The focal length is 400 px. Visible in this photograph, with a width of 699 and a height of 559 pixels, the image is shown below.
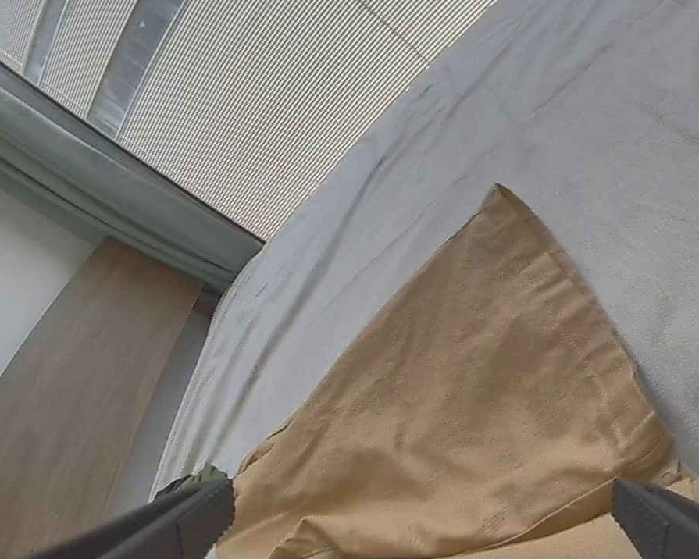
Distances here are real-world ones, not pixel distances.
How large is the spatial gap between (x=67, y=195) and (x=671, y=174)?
155.1 cm

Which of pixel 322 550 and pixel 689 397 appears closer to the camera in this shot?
pixel 689 397

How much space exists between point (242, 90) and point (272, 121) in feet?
0.417

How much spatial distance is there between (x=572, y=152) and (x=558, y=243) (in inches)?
3.78

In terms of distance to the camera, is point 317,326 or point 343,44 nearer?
point 317,326

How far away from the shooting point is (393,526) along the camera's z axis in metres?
0.210

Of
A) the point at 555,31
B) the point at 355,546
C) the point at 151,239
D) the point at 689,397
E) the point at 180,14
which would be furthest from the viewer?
the point at 151,239

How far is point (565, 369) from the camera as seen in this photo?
19.0 centimetres

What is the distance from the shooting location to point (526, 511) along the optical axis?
0.518 feet

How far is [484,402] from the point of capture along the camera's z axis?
22.6 centimetres

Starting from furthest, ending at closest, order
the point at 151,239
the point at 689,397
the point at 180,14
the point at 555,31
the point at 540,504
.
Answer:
the point at 151,239, the point at 180,14, the point at 555,31, the point at 540,504, the point at 689,397

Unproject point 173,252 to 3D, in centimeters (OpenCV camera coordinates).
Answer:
(-60.3, -9.1, 136.2)

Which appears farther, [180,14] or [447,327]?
[180,14]

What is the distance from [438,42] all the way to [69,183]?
121.7cm

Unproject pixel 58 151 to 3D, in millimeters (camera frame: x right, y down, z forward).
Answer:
(-928, -395, 1132)

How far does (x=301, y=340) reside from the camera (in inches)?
22.40

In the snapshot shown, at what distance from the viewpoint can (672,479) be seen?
4.73 inches

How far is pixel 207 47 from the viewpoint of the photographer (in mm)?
1056

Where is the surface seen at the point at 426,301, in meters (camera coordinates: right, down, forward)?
(0.058, 0.017, 0.307)

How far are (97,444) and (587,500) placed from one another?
1156 mm

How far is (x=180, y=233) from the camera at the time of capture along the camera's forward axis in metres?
1.313

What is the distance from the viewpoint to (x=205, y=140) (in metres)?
1.230

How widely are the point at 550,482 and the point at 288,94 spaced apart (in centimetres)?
119.1
